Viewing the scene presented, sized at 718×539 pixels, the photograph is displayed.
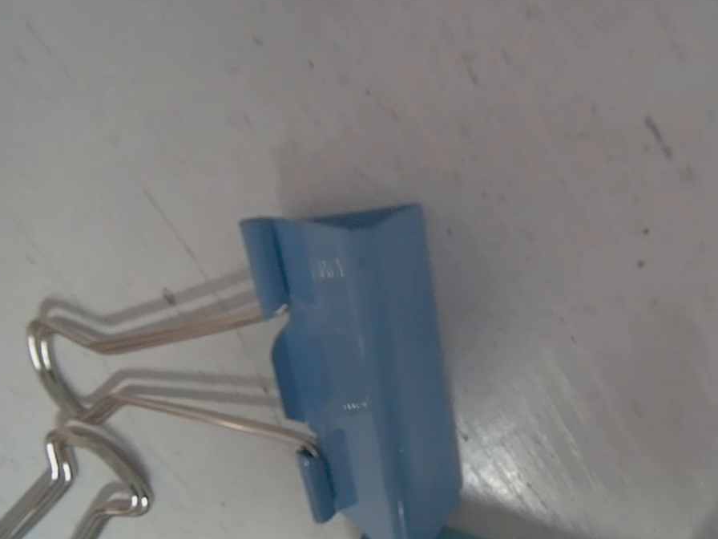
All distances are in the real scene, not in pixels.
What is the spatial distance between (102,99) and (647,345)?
0.087 metres

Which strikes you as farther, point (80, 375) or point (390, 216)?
point (80, 375)

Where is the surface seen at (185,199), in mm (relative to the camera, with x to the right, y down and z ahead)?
(-25, -9, 89)

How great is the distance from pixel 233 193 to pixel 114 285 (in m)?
0.028

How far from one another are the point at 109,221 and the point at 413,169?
51mm

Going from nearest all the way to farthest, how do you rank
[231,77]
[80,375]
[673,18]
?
[673,18] < [231,77] < [80,375]

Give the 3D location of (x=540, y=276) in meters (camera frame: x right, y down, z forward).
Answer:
(0.026, 0.001, 0.074)

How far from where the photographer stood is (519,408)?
0.264 feet

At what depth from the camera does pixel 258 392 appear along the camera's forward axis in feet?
0.311

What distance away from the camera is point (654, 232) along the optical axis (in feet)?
0.223

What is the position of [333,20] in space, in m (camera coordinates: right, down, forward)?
(-0.002, -0.030, 0.075)

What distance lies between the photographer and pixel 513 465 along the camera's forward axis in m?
0.083

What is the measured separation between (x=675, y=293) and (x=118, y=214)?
0.086m

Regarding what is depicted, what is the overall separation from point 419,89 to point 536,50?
0.016 m

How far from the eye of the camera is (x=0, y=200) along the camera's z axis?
0.100 meters

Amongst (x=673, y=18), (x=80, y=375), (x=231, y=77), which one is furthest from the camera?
(x=80, y=375)

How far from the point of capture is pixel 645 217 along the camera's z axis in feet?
0.223

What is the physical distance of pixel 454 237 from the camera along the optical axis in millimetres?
77

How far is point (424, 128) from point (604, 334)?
3.7 centimetres

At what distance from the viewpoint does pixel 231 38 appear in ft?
0.265

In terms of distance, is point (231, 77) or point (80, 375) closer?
point (231, 77)

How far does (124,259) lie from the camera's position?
96mm

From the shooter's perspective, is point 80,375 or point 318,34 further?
point 80,375
